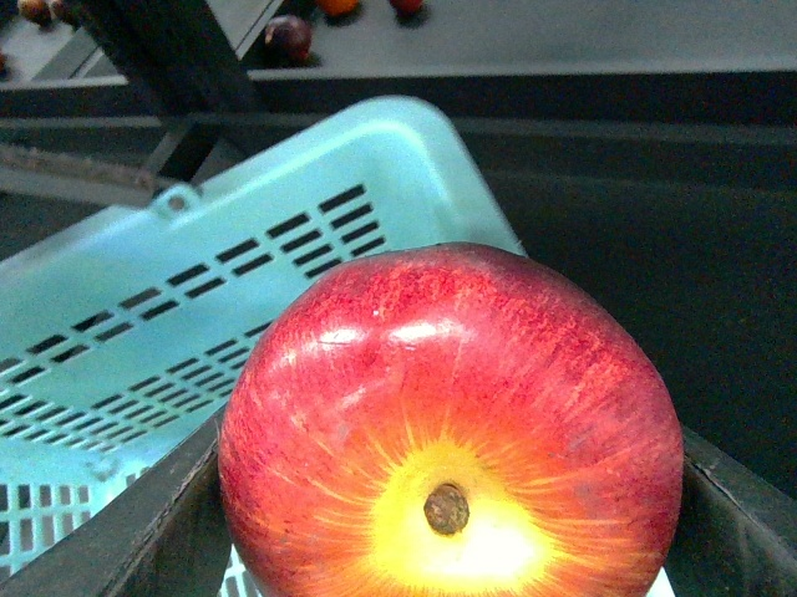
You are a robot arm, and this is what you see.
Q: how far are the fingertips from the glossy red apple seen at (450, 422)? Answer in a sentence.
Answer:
The glossy red apple seen at (450, 422) sits 38 mm from the gripper's fingertips.
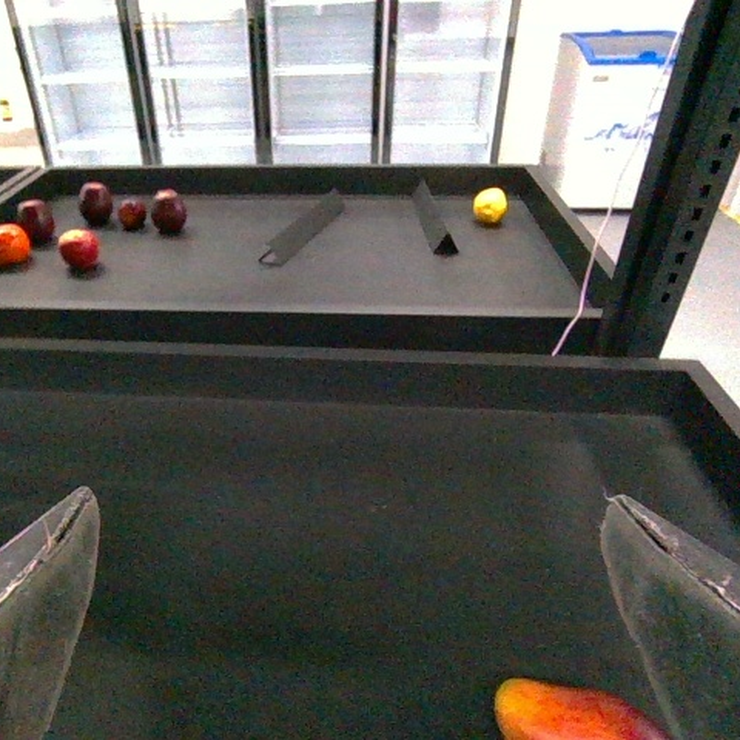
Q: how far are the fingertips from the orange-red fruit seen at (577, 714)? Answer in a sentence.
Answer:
The orange-red fruit seen at (577, 714) sits 440 mm from the gripper's fingertips.
